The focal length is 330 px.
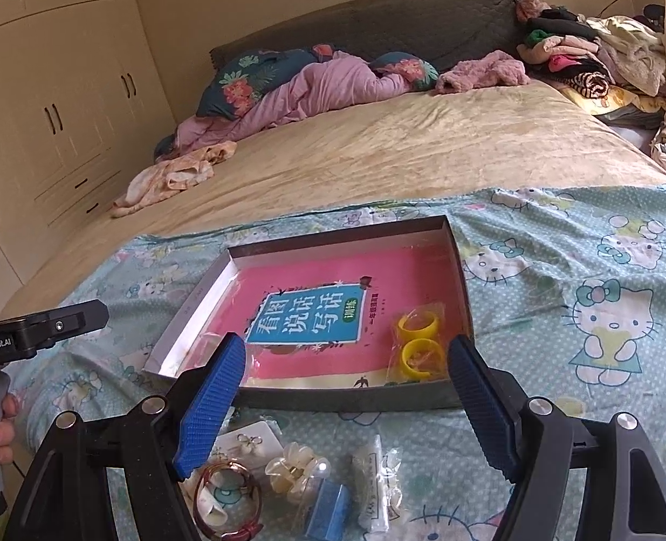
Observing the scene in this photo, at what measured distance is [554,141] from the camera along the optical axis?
21.92 inches

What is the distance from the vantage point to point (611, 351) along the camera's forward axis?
0.190 m

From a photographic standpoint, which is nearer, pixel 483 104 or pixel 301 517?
pixel 301 517

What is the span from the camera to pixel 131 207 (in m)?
1.014

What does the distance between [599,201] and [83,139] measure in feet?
8.867

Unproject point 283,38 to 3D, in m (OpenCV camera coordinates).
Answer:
(-0.346, -1.523, 1.781)

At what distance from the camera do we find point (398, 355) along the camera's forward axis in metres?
0.258

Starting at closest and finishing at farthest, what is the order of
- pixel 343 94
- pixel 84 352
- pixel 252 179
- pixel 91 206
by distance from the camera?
pixel 84 352, pixel 252 179, pixel 343 94, pixel 91 206

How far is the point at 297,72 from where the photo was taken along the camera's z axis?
1.378 meters

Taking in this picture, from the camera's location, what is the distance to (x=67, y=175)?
5.416 feet

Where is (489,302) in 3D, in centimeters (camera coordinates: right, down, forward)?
(14.7, 3.1, 28.6)

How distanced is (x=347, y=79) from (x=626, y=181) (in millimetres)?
1257

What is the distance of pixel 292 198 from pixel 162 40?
2748 millimetres

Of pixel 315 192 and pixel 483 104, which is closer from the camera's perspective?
pixel 315 192

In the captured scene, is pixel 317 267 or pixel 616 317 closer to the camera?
pixel 616 317

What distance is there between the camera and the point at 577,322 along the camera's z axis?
224 mm

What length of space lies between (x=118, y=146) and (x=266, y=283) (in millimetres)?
2474

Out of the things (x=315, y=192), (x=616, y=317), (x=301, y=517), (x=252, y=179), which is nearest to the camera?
(x=301, y=517)

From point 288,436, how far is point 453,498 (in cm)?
13.2

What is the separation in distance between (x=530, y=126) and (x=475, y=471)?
0.790m

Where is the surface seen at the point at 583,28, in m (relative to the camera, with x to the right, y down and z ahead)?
(1.237, -1.185, 0.936)

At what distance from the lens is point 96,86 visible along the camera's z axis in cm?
173.3

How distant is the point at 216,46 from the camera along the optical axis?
6.732 feet
